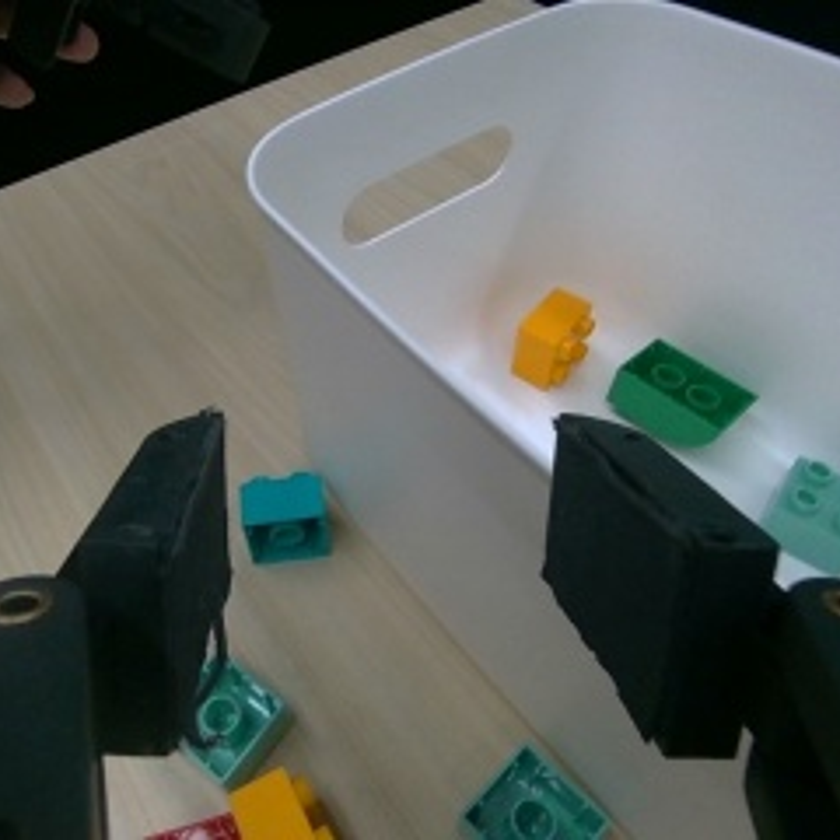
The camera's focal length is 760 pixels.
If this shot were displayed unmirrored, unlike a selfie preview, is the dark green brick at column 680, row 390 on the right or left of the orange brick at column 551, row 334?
Right
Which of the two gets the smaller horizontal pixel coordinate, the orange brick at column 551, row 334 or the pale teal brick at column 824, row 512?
The orange brick
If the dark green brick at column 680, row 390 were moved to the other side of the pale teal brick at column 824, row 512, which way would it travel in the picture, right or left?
Right
